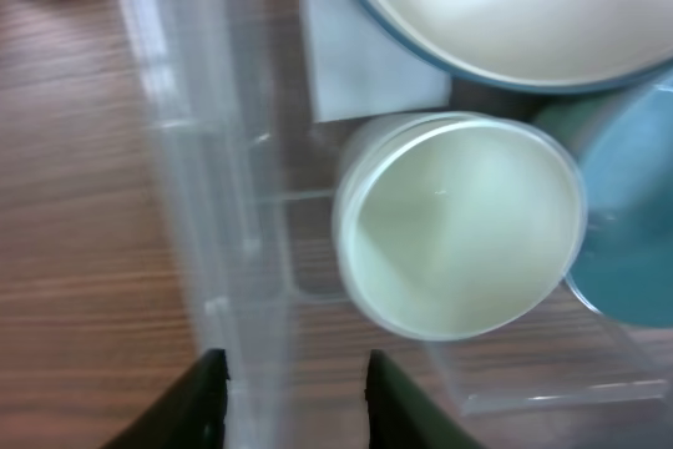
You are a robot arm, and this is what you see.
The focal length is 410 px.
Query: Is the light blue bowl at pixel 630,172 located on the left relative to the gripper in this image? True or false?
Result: false
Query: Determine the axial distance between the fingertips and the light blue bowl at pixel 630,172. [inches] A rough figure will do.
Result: 6
